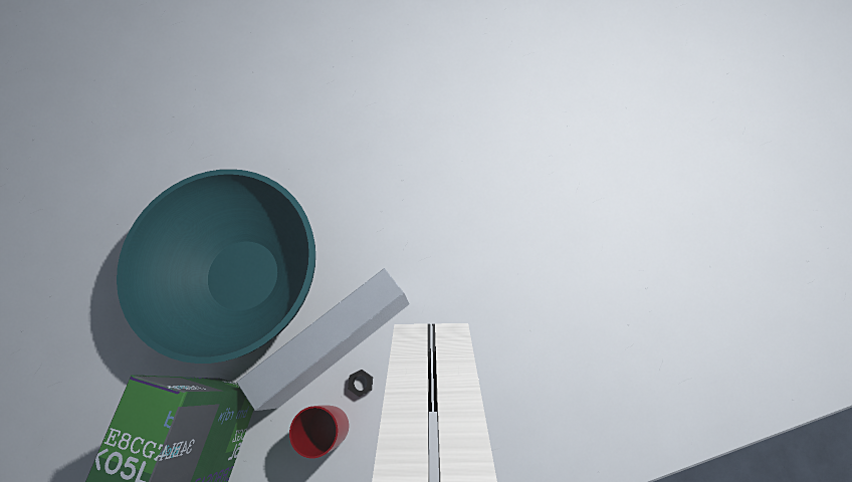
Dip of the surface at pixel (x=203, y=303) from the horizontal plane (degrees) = 36
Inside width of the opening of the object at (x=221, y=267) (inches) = 6
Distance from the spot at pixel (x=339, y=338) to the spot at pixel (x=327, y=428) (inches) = 4
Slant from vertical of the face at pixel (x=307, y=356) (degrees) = 90
